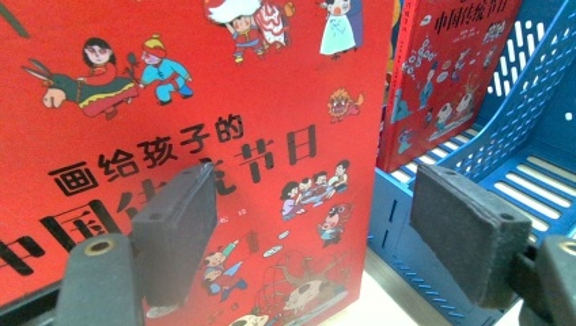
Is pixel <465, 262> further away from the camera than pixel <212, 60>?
No.

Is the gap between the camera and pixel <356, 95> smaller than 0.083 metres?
No.

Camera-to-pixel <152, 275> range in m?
0.069 metres.

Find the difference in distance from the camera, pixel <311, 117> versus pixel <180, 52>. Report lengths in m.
0.035 metres.

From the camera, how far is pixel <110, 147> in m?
0.095 metres.

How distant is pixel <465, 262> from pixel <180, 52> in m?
0.098 metres.

